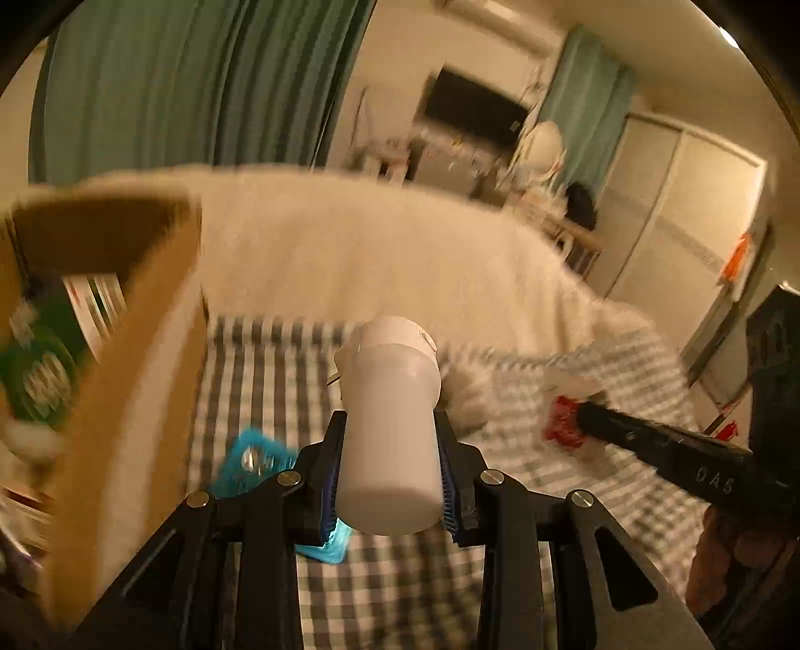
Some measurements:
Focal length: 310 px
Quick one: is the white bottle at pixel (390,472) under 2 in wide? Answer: Yes
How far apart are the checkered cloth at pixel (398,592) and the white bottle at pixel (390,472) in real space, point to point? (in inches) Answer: Approx. 6 in
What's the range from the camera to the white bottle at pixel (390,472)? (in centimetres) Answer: Approx. 8 cm
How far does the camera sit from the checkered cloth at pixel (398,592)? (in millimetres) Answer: Approx. 149 mm
